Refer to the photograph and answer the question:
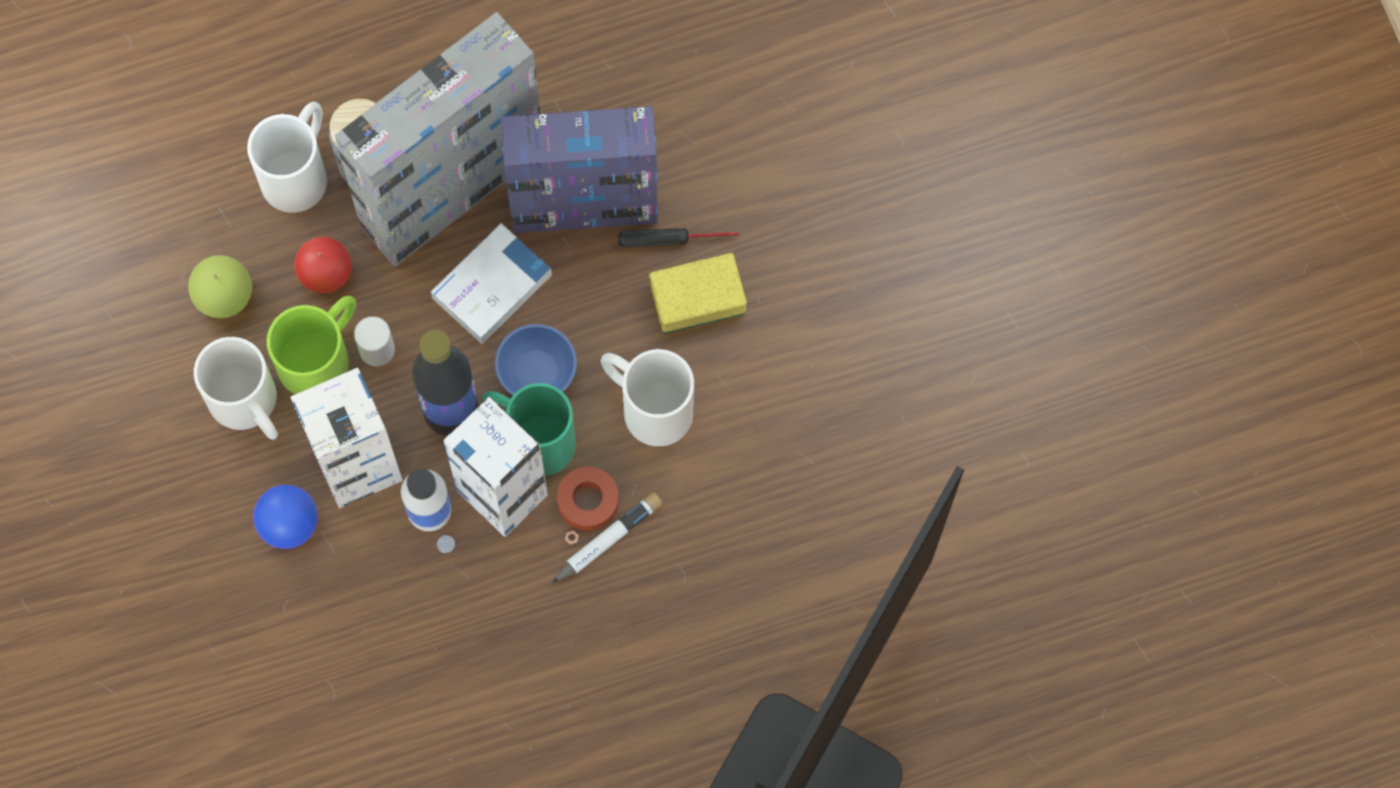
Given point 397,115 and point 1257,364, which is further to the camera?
point 1257,364

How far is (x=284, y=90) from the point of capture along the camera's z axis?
333.9cm

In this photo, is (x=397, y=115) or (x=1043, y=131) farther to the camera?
(x=1043, y=131)

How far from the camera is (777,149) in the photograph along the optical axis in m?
3.324

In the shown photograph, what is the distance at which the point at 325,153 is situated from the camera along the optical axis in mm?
3318

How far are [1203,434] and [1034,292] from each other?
0.238 m

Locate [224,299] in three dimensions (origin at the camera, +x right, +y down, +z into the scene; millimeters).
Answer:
(-506, -101, 3211)

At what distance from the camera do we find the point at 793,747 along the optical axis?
9.353 ft

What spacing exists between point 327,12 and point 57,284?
0.427m

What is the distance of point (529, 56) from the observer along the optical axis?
120.38 inches

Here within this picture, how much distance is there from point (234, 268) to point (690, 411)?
51.2cm

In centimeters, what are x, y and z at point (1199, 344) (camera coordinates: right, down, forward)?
(54.0, -5.4, 326.3)

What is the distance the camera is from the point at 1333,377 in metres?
3.254

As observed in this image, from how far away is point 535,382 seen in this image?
3.240m

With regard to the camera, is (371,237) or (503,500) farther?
(371,237)

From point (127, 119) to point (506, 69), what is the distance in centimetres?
51.6

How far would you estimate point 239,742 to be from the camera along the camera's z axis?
123.22 inches
